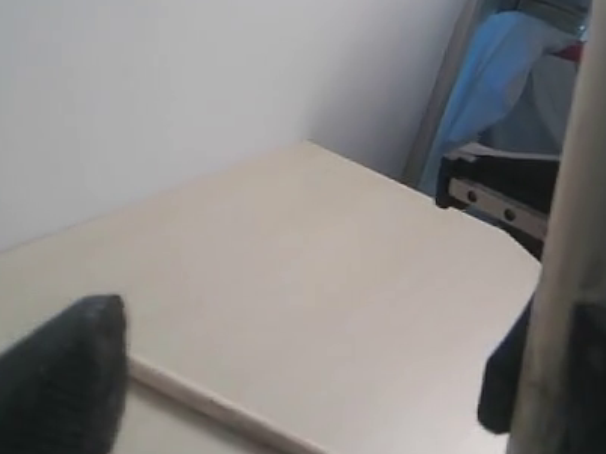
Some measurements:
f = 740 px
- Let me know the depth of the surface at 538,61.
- 209.6 cm
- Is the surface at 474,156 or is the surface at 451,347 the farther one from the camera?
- The surface at 451,347
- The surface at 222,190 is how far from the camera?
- 85.6 cm
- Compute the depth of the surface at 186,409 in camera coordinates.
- 53.3 cm
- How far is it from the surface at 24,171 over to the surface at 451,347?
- 40.0 cm
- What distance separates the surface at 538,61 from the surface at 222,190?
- 153.0 cm
